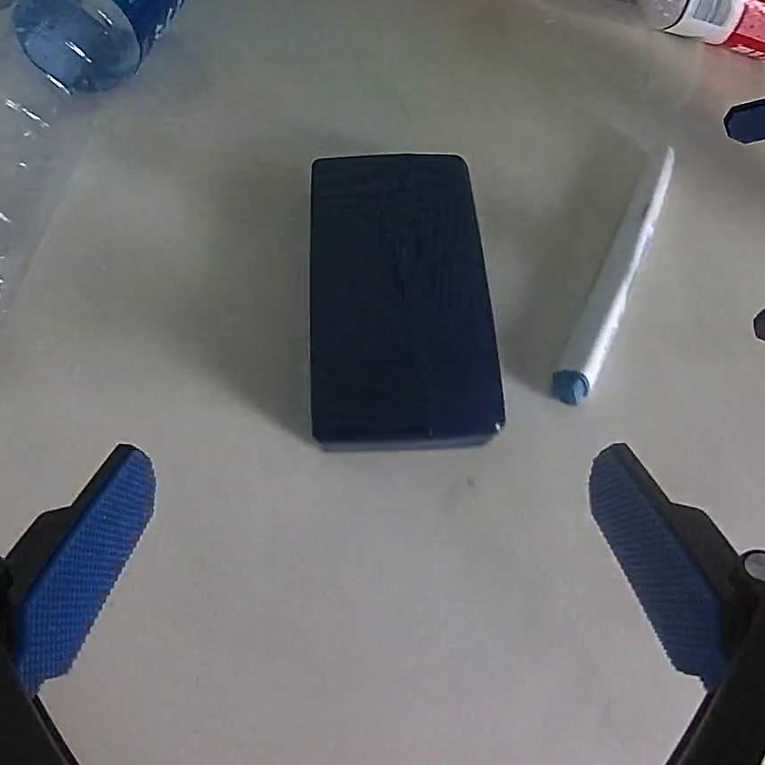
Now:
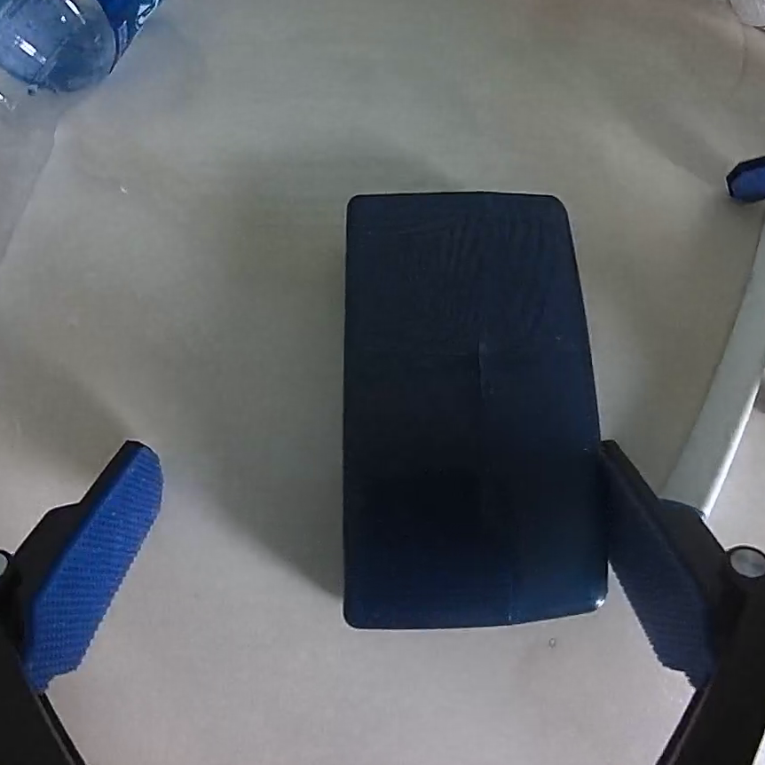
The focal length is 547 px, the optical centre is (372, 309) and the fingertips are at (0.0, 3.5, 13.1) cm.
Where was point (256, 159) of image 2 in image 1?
[244, 138]
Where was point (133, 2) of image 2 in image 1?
[153, 22]
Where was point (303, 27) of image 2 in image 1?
[279, 39]
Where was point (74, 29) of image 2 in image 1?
[110, 43]
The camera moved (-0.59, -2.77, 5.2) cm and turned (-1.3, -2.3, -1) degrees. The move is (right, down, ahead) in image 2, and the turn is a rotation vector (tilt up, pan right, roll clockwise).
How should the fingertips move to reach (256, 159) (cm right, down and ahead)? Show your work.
Same point in image 1: (244, 138)
Lens distortion: too large to triangulate
Estimated depth ≈ 13.4 cm
Right of the camera = (x - centre x) * depth / focal length = (256 - 372) * 13.4 / 547 = -2.8 cm
Down from the camera = (y - centre y) * depth / focal length = (159 - 309) * 13.4 / 547 = -3.7 cm
From the fingertips = (right, down, depth) - fingertips = (-2.8, -3.7, 13.4) - (0.0, 3.5, 13.1) = (-2.8, -7.2, 0.3) cm
Is that point where the fingertips would close? no
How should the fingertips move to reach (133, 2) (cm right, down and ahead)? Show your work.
Same point in image 1: (153, 22)
Lens distortion: significant, but it mostly cancels in the depth
Without the rotation = (153, 22) rotated by (1.3, 2.3, 1) degrees = (181, 7)
Disparity in x = 181 - 133 = 48 px
Pixels from centre = 181 - 372 = -191 px
Depth = (focal length * move right - pixels from centre * move ahead) / disparity = (547 * (-0.59) - (-191) * 5.2) / 48 = (-322.73 - (-993.2)) / 48 = 670.47 / 48 = 14.0 cm
Right of the camera ≈ -7.5 cm
Down from the camera ≈ -9.6 cm
From the fingertips = (right, down, depth) - fingertips = (-7.5, -9.6, 14.0) - (0.0, 3.5, 13.1) = (-7.5, -13.1, 0.9) cm
Is that point where the fingertips would close? no
